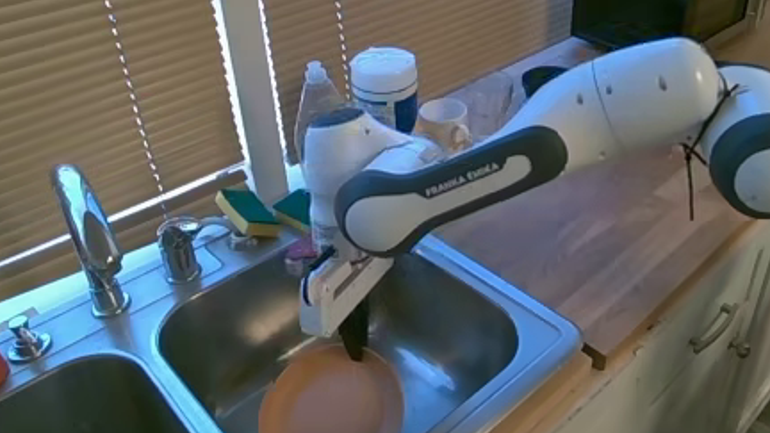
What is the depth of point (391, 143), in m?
0.85
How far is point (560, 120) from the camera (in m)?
0.73
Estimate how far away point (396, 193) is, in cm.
74.5
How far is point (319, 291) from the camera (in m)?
0.84
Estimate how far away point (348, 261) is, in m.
0.89
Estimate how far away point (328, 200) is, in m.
0.86
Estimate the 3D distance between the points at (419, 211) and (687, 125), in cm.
29.0
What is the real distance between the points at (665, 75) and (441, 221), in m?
0.27
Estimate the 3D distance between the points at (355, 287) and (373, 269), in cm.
5.0
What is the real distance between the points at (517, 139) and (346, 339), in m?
0.41
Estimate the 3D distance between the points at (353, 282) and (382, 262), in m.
0.08
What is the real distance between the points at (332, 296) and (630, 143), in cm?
39.5
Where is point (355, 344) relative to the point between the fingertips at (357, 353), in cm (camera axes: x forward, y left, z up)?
-2.2, 0.0, 1.9
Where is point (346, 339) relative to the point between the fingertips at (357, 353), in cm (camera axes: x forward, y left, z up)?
-2.0, 1.2, 2.5
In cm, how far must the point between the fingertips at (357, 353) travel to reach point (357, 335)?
4.4
